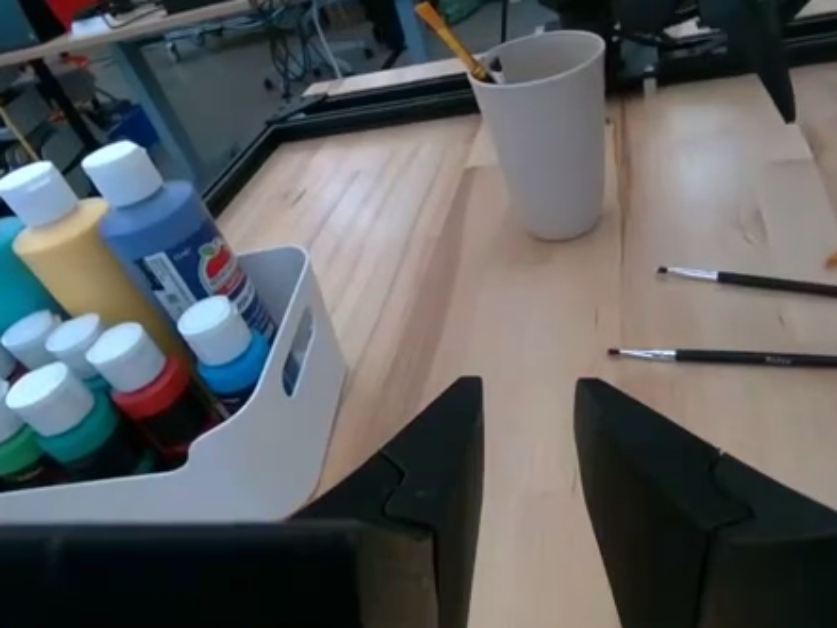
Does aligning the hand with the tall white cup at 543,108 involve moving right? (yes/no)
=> Yes.
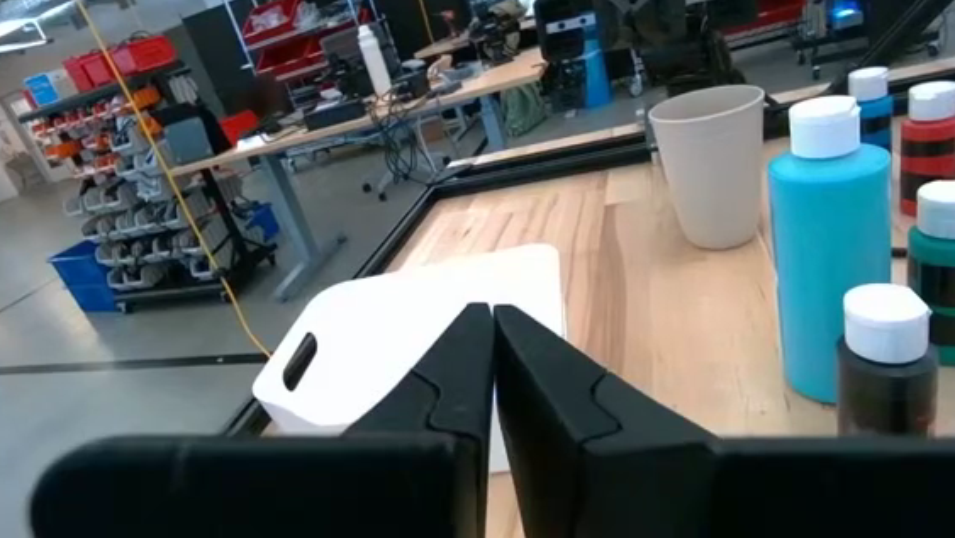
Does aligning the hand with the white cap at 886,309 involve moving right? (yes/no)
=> Yes.
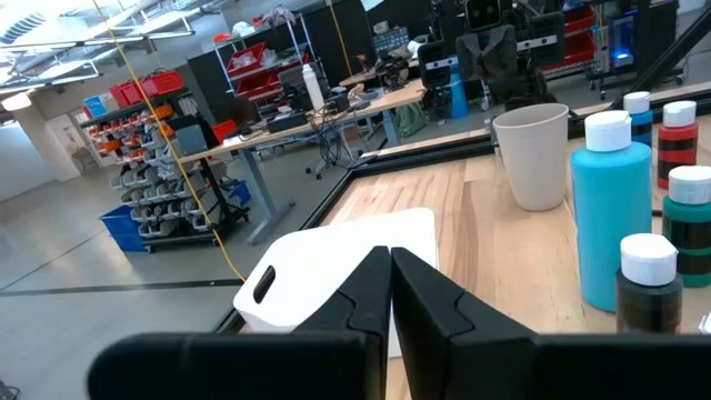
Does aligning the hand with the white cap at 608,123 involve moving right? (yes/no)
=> Yes.
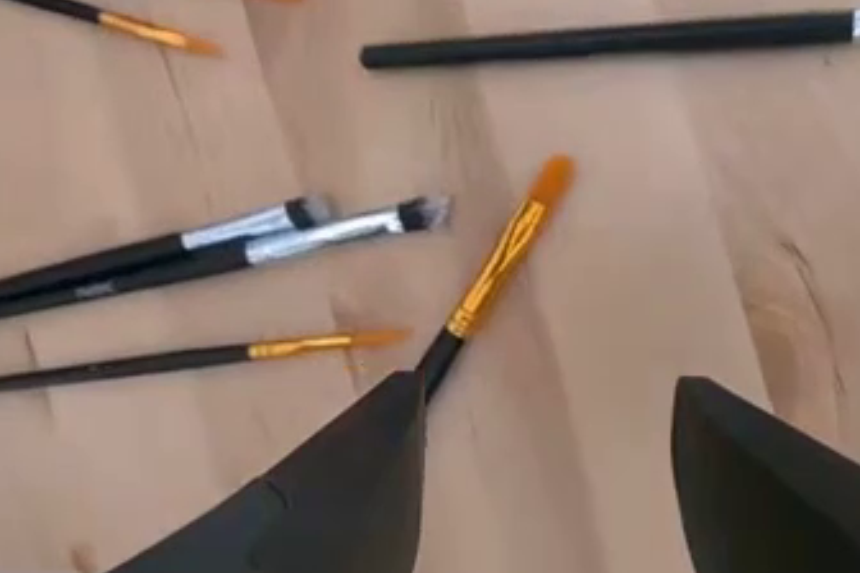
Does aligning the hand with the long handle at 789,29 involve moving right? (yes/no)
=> Yes.
